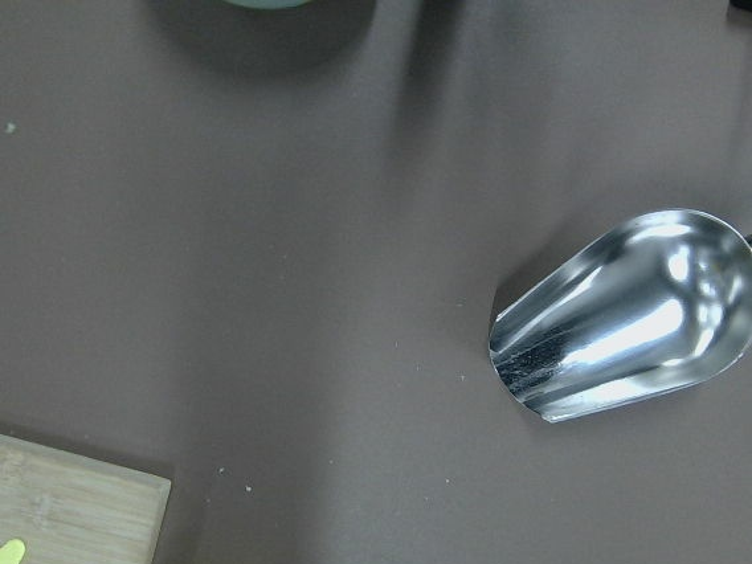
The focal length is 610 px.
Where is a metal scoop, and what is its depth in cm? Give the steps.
Location: (657, 305)
Edge pixels: (650, 214), (701, 381)
Size in the image = √((701 - 650)² + (381 - 214)²) = 175 px
Actual size ≈ 9.9 cm
Depth = focal length · actual size / size in the image = 610 · 9.9 / 175 = 34.5 cm
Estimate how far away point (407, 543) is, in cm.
36.9
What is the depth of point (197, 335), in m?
0.357
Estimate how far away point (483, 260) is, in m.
0.359
